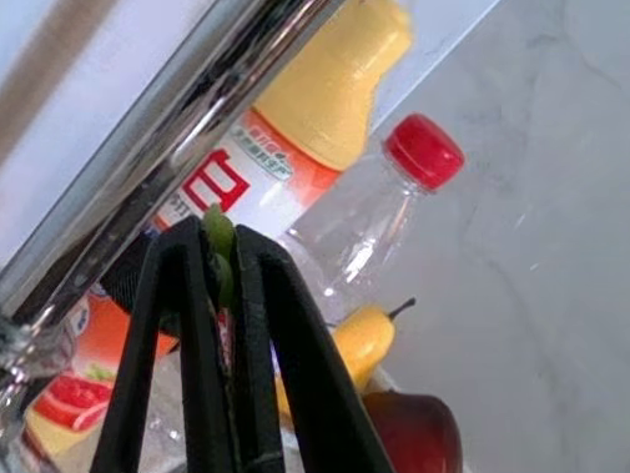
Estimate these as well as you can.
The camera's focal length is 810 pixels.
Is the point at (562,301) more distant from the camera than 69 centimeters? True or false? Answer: False.
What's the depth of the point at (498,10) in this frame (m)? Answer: 0.543 meters.
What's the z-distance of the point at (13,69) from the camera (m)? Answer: 0.262 meters.
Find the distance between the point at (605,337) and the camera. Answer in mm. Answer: 540 millimeters.
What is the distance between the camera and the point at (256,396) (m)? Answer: 0.097 meters.
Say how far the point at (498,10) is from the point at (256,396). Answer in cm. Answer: 48.8 centimeters.
